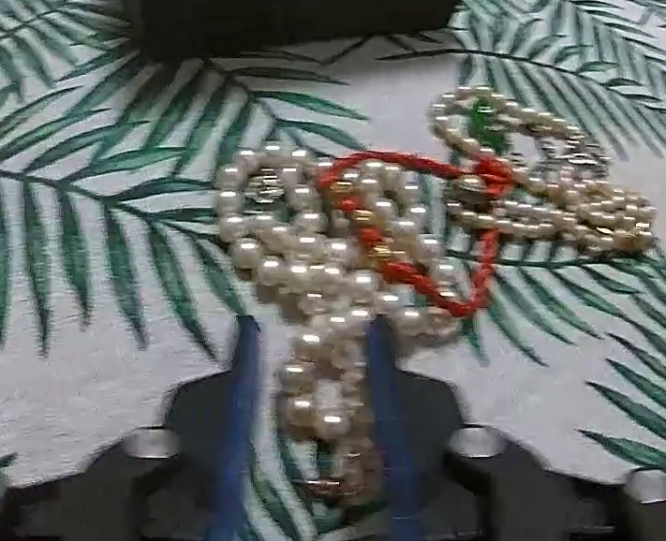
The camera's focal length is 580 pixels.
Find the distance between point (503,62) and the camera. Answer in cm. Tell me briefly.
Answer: The camera is 22.0 centimetres from point (503,62).
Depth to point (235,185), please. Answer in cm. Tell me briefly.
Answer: The depth is 15.3 centimetres.
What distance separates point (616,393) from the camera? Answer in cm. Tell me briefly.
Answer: About 15.2 centimetres from the camera.
